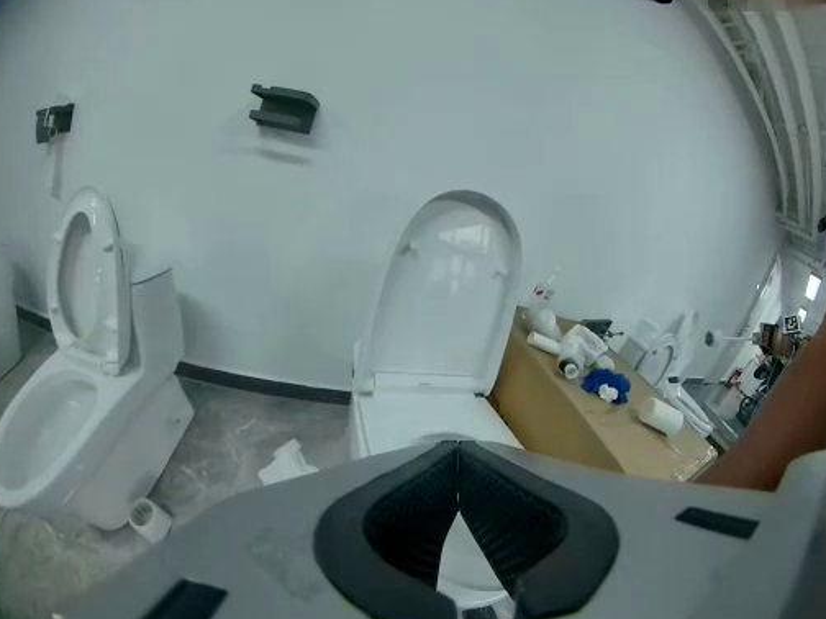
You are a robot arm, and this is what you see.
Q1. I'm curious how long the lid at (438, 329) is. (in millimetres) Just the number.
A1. 510

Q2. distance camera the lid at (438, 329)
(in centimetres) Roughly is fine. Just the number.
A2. 64

